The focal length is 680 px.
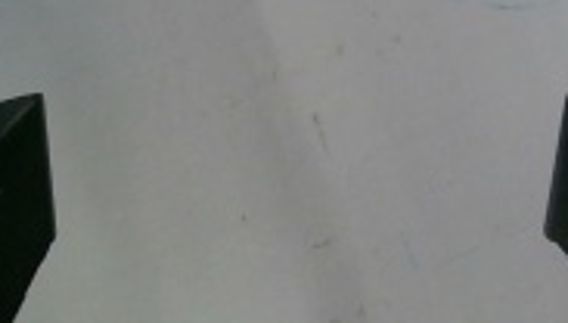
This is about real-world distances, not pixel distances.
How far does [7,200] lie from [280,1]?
0.182m

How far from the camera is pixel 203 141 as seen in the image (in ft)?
0.806

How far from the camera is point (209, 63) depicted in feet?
0.812

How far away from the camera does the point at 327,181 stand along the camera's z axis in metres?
0.247

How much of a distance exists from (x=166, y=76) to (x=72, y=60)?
3.6 cm

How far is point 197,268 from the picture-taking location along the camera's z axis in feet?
0.798

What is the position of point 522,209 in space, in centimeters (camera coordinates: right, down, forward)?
(8.5, 1.6, 24.9)

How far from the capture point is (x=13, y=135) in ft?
0.280

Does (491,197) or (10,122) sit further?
(491,197)

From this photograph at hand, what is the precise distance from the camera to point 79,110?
0.802 ft

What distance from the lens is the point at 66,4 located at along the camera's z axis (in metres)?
0.246

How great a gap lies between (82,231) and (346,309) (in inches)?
3.84

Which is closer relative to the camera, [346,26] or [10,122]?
[10,122]

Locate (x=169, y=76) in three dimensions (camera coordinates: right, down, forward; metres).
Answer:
(-0.043, -0.032, 0.247)

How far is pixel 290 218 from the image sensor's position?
246 millimetres

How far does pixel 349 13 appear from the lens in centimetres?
25.1

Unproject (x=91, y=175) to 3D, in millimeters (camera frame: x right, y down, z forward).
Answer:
(-70, 5, 243)

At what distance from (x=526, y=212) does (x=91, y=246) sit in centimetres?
15.6

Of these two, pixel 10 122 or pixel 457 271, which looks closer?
pixel 10 122

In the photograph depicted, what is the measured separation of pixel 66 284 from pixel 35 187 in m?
0.159
